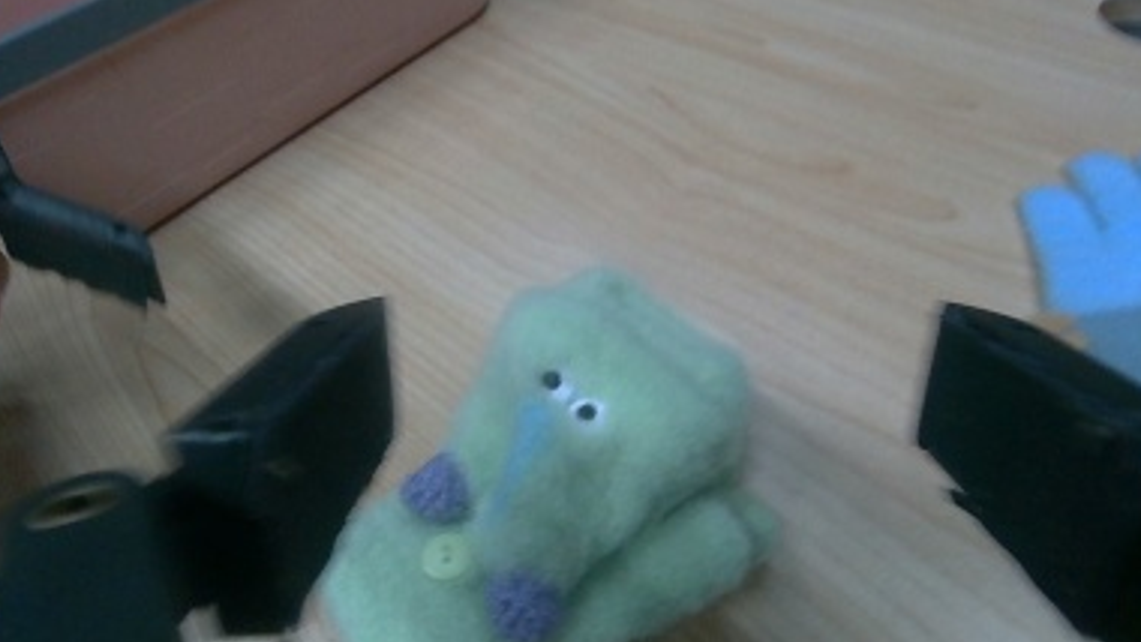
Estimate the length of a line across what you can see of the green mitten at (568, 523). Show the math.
True size ~ 6.8 cm
Edge pixels: (452, 438), (687, 610)
Size in pixels = sqrt((687 - 452)**2 + (610 - 438)**2) = 291 px
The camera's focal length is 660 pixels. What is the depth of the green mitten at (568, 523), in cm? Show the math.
Distance = focal length * true size / size in pixels = 660 * 6.8 / 291 = 15.4 cm
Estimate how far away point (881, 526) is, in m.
0.173
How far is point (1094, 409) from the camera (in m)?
0.063
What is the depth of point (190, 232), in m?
0.276
